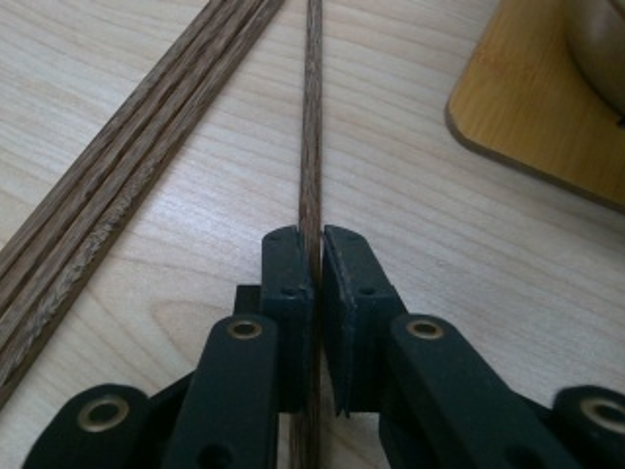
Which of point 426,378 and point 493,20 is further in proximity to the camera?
point 493,20

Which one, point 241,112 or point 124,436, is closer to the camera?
point 124,436

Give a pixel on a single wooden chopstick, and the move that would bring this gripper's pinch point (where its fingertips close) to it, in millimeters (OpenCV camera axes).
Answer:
(311, 118), offset (1, -43, 20)

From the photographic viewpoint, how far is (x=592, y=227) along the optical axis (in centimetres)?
12.5

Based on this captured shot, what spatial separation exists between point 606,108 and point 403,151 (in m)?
0.061

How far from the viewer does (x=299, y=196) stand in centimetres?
12.4

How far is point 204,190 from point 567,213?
0.341 feet

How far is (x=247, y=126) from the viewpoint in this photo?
13.2 cm

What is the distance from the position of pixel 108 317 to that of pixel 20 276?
0.087ft

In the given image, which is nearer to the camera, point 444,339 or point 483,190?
point 444,339

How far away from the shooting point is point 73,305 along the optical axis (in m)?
0.110

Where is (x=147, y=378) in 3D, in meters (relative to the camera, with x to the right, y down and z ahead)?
(-0.043, 0.037, 0.105)

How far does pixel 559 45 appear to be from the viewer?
0.141 m

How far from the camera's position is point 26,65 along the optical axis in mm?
137

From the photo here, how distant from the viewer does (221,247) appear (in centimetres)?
11.8

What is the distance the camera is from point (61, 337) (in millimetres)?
108

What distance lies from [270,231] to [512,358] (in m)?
0.069

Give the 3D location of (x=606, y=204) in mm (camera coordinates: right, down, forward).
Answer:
(82, -8, 126)
